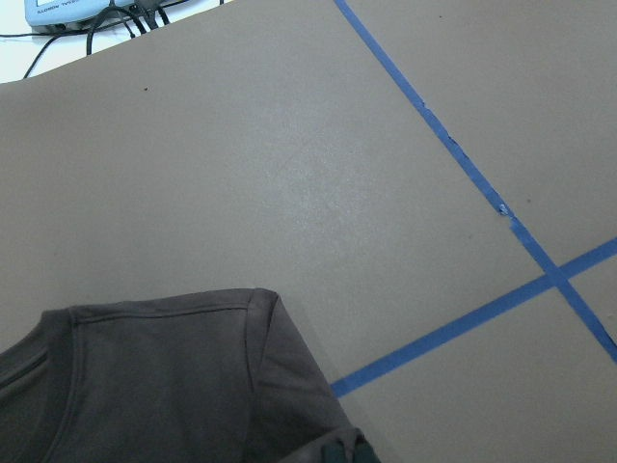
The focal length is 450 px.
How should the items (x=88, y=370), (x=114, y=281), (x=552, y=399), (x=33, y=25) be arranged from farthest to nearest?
1. (x=33, y=25)
2. (x=114, y=281)
3. (x=88, y=370)
4. (x=552, y=399)

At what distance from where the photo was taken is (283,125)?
39.3 cm

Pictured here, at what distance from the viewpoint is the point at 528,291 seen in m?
0.305

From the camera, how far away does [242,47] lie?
0.444m

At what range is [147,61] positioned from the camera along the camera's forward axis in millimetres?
447

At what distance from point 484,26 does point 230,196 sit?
0.295m

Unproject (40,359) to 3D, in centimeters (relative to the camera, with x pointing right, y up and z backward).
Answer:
(-18.9, -9.1, -31.2)

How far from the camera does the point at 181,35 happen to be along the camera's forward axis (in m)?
0.460

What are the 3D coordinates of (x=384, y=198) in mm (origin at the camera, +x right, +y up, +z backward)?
(58, 25, -350)

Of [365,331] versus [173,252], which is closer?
[365,331]

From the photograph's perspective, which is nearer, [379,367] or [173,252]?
[379,367]

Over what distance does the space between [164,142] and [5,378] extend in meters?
0.217

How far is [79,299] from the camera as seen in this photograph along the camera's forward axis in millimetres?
331

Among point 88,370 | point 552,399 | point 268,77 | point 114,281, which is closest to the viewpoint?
point 552,399

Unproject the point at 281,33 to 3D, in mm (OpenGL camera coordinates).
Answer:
(-29, 198, -449)

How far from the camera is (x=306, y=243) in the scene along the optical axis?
13.26 inches

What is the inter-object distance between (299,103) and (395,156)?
10.3cm

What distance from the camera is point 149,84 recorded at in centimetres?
43.1

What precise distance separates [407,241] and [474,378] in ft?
0.339

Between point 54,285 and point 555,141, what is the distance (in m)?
0.410

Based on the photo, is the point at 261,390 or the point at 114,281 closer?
the point at 261,390

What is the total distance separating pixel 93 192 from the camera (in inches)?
14.76

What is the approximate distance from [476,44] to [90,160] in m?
0.369
